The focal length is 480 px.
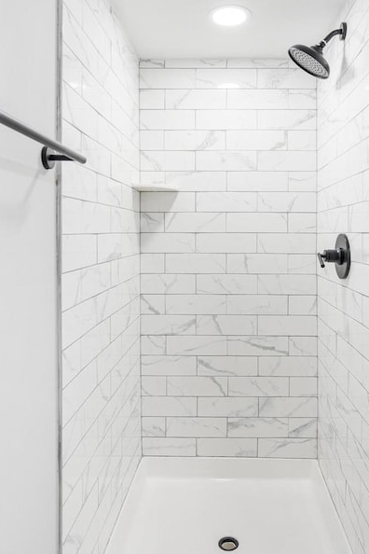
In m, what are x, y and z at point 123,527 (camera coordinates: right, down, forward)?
(-0.26, 1.08, 2.16)

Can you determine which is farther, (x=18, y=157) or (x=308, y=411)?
(x=308, y=411)

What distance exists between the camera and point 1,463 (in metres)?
1.09

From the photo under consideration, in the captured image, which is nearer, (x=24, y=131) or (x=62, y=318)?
(x=24, y=131)

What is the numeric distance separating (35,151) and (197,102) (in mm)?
1565

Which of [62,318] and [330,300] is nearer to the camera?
[62,318]

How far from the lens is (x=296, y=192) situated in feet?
8.45

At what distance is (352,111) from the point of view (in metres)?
1.80

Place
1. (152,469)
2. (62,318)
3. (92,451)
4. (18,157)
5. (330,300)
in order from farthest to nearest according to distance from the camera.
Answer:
(152,469) > (330,300) > (92,451) > (62,318) > (18,157)

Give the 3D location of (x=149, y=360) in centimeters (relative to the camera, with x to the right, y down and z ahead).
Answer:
(-19, 46, 271)

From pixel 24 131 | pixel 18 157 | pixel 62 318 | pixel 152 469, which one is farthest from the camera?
pixel 152 469

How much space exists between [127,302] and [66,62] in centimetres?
119

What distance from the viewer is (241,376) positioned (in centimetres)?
266

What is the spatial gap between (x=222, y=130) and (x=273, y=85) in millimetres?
367

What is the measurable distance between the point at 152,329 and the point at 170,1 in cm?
161

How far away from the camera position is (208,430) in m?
2.70

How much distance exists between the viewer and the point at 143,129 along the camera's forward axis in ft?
8.67

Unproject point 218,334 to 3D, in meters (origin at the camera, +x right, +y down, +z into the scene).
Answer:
(0.19, 0.31, 2.66)

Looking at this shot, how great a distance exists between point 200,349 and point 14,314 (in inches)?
64.5

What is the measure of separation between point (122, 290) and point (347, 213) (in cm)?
106

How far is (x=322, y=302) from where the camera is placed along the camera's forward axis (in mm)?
2459

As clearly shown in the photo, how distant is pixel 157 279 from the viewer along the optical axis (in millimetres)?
2685

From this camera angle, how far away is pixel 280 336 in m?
2.63
